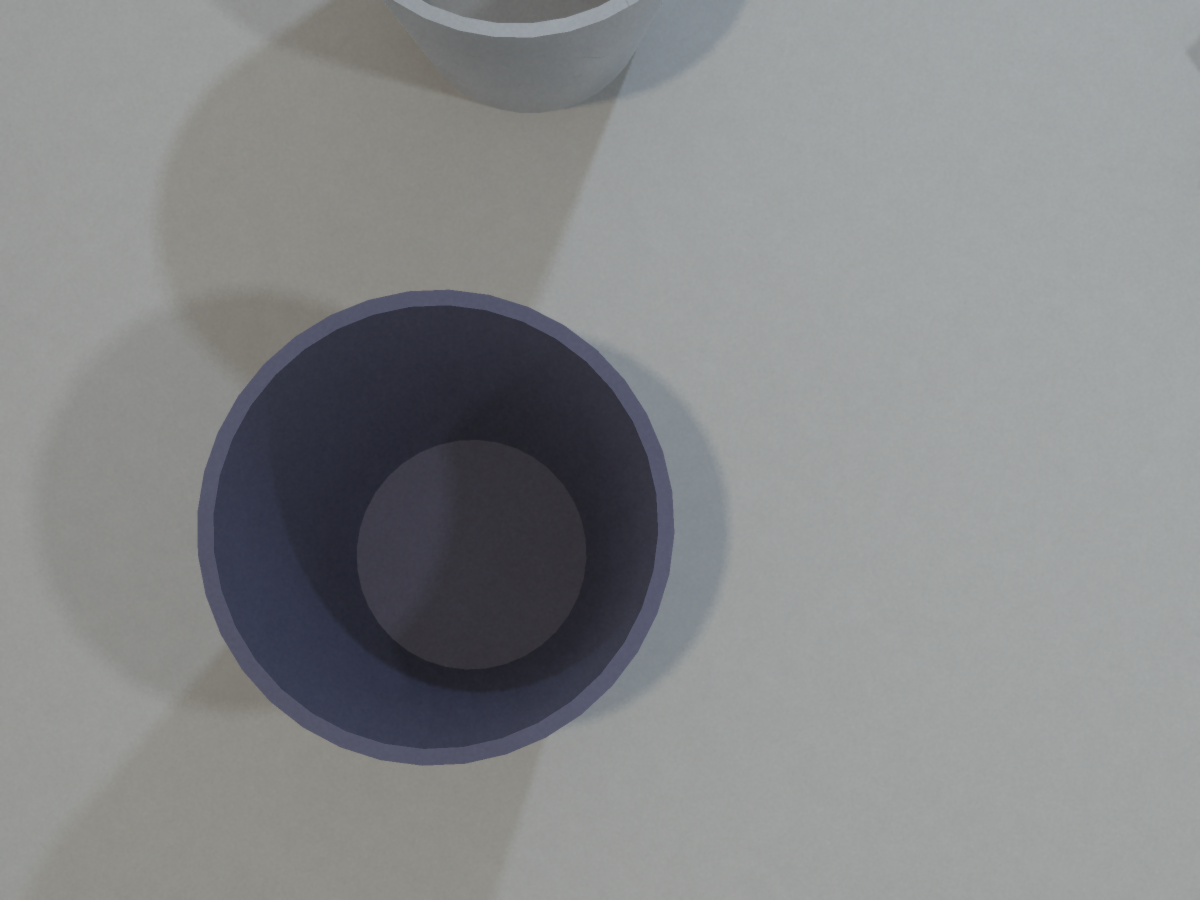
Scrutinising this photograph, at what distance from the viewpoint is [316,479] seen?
341mm

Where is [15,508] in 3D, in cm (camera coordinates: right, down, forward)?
(-14.3, 1.4, 38.5)

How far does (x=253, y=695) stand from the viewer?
0.380 metres

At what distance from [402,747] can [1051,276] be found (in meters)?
0.209

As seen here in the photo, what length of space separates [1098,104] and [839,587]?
141 millimetres

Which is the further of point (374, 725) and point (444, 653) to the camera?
point (444, 653)

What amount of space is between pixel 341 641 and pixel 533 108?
0.468 feet

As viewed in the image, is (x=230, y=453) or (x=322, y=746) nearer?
(x=230, y=453)

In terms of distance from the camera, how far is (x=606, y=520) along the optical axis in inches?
13.70

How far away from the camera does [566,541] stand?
381 millimetres

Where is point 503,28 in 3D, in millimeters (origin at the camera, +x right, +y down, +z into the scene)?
(-19, -85, 317)

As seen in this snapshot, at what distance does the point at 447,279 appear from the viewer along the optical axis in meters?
0.393

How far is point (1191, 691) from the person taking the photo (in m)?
0.382

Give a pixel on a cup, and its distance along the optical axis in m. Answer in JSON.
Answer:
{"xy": [435, 527], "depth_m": 0.381}

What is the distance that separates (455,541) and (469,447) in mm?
23

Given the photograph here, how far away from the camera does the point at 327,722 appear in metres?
0.285

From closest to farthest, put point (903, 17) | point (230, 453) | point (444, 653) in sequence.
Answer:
point (230, 453), point (444, 653), point (903, 17)

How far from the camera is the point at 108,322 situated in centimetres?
39.1
